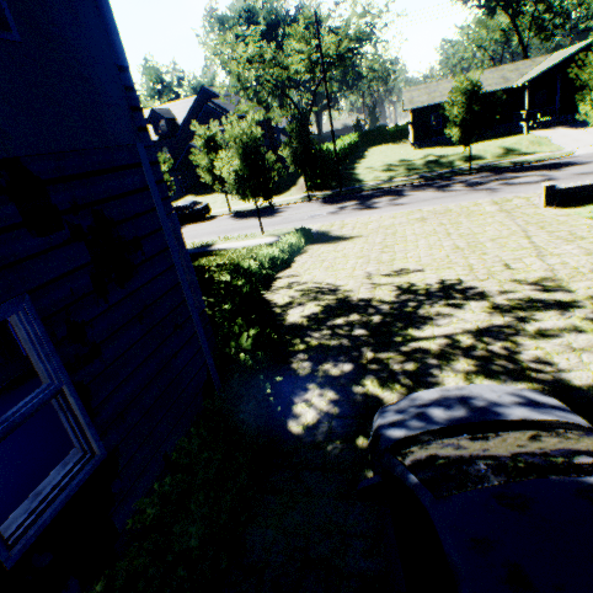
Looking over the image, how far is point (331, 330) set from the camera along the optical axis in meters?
8.09

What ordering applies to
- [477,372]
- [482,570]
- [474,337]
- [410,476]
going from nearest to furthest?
[482,570]
[410,476]
[477,372]
[474,337]

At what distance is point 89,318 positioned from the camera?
11.4ft

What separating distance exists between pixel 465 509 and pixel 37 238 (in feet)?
11.6

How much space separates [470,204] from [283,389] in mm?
16845

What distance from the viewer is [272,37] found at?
75.3 metres

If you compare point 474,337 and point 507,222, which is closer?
point 474,337

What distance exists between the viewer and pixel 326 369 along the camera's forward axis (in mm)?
6778

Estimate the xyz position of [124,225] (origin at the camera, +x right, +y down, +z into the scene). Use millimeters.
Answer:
(-1762, -720, 4043)

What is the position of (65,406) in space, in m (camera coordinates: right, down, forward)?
(-1.90, 0.91, 3.19)

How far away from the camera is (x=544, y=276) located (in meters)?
8.50

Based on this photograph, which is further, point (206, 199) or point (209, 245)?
point (206, 199)

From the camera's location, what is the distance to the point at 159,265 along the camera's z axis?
4537mm

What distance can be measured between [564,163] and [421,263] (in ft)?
66.9

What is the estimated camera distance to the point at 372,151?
55348 millimetres

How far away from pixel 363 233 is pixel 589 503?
55.5 feet

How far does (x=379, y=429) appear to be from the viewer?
379 cm

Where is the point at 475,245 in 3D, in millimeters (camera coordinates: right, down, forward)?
(5492, -1549, 12214)

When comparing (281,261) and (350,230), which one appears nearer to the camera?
(281,261)

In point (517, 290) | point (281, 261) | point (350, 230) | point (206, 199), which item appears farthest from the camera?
point (206, 199)

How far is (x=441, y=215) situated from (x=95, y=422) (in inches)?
719

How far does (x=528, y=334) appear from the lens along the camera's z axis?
21.7 ft

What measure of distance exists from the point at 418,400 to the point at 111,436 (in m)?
3.06
